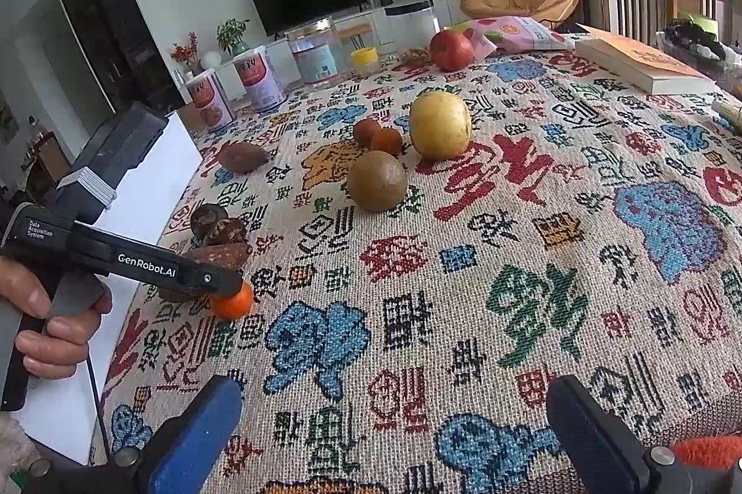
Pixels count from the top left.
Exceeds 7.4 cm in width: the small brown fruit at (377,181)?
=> no
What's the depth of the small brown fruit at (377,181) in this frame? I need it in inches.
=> It's about 10.5 in away.
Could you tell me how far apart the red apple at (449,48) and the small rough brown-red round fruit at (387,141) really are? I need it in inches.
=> Approximately 9.9 in.
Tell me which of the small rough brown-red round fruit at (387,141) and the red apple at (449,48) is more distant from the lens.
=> the red apple
